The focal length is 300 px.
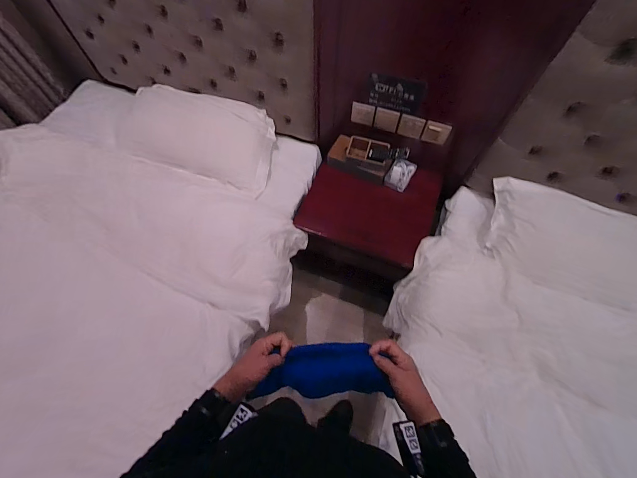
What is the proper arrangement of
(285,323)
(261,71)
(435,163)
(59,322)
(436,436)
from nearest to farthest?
(436,436)
(59,322)
(261,71)
(435,163)
(285,323)

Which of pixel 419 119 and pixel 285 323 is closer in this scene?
pixel 419 119

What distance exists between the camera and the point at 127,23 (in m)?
1.199

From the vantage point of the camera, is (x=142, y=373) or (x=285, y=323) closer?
(x=142, y=373)

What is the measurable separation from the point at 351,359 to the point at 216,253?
69.7cm

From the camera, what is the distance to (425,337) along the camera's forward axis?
0.984 meters

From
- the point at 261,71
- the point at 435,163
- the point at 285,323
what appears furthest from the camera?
the point at 285,323

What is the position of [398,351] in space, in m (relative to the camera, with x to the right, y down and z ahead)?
(0.146, 0.205, 0.541)

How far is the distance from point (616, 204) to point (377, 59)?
0.955 metres

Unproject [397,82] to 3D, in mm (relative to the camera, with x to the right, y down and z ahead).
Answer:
(269, -531, 1010)

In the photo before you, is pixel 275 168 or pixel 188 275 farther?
pixel 275 168

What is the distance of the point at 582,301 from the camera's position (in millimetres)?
1016

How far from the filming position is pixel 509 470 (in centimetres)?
81.8

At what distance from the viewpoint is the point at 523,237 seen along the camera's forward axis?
3.370ft

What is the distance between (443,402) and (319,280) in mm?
748

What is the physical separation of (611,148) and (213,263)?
132.5 centimetres

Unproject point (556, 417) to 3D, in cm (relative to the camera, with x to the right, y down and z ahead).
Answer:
(69.5, 52.3, 87.0)

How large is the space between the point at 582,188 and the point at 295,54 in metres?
1.095

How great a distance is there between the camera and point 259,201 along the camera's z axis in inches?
47.19

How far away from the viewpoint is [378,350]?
1.794ft

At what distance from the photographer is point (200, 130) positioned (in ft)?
4.298

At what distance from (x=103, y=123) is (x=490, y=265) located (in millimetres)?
1742

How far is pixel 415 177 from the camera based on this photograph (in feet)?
3.997
